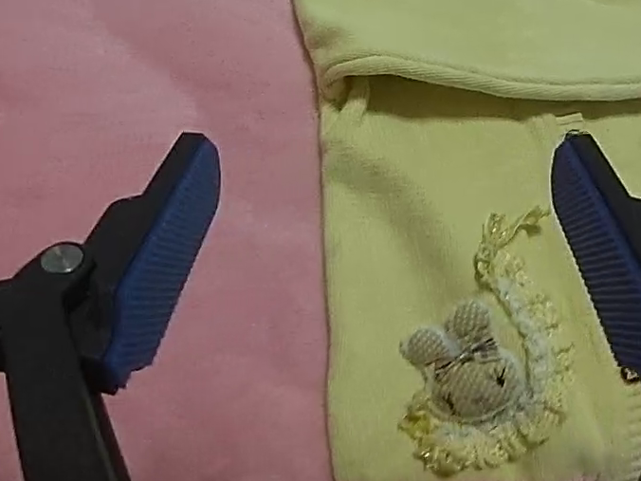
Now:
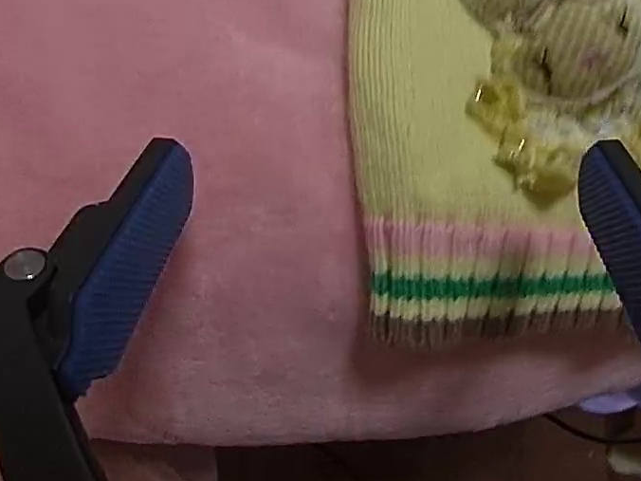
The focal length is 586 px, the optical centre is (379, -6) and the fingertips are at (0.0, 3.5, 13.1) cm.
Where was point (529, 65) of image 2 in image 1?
[439, 400]
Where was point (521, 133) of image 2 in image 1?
[430, 441]
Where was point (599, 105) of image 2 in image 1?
[488, 420]
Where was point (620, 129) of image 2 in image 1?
[505, 430]
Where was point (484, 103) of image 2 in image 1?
[409, 421]
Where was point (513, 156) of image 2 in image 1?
[424, 453]
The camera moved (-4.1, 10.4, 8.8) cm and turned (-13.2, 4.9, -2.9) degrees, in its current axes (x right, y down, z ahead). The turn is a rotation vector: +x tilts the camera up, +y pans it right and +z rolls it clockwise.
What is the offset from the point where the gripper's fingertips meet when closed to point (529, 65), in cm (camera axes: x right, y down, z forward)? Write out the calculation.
In image 1: (439, 400)
Lens distortion: too large to triangulate
Estimated depth ≈ 15.4 cm
Right of the camera ≈ 4.1 cm
Down from the camera ≈ 1.9 cm
Offset = (right, down, depth) − fingertips = (4.1, 1.9, 15.4) − (0.0, 3.5, 13.1) = (4.1, -1.6, 2.3) cm
Would the fingertips close on that exact spot? no
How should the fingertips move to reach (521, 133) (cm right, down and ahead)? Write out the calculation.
In image 1: (430, 441)
Lens distortion: significant, but it mostly cancels in the depth
Corrected for the turn = (430, 441) rotated by (13.2, -4.9, 2.9) degrees = (360, 256)
Shift in x = 360 − 521 = -161 px
Pixels from centre = 360 − 379 = -19 px
Depth = (focal length × move right − pixels from centre × move ahead) ÷ shift = (586 × (-4.1) − (-19) × 8.8) ÷ (-161) = (-2402.6 − (-167.2)) ÷ (-161) = -2235.4 ÷ (-161) = 13.9 cm
Right of the camera ≈ 3.5 cm
Down from the camera ≈ 3.4 cm
Offset = (right, down, depth) − fingertips = (3.5, 3.4, 13.9) − (0.0, 3.5, 13.1) = (3.5, -0.1, 0.8) cm
Would the fingertips close on that exact spot? maybe
